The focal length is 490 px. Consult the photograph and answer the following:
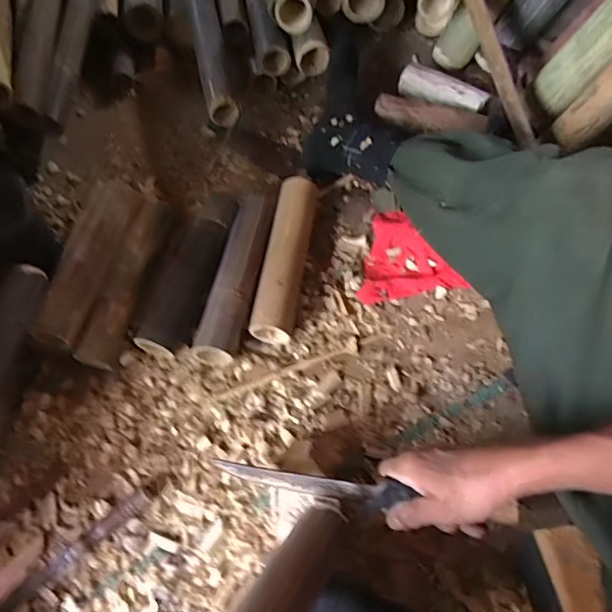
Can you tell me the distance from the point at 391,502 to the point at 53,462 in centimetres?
43.0

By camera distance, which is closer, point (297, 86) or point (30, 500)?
point (30, 500)

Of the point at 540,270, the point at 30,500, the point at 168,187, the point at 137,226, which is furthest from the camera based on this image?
the point at 168,187

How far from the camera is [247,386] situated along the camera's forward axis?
2.135 ft

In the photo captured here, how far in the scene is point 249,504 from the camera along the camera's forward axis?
0.58 m

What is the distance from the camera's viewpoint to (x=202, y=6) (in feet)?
2.88

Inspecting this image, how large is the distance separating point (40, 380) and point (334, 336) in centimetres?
42.2

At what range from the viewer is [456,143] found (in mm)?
630

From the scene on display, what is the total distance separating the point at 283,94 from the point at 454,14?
338 mm

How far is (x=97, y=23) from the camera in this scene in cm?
90.3

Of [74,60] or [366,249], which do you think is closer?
[366,249]

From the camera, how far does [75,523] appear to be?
0.58m

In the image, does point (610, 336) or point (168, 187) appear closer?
point (610, 336)

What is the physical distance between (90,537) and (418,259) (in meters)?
0.55

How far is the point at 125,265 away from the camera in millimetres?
693

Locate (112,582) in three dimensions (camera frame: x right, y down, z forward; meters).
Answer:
(-0.221, 0.315, 0.549)

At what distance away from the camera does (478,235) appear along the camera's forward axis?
1.906 ft

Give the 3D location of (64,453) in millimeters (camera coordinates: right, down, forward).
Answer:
(-312, 191, 620)

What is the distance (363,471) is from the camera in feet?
1.91

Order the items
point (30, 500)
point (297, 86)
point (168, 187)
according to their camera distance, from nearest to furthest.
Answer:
1. point (30, 500)
2. point (168, 187)
3. point (297, 86)

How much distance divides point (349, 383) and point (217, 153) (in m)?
0.47

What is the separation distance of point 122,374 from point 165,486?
0.549 ft

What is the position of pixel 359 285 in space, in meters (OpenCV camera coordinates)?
(0.077, -0.030, 0.706)
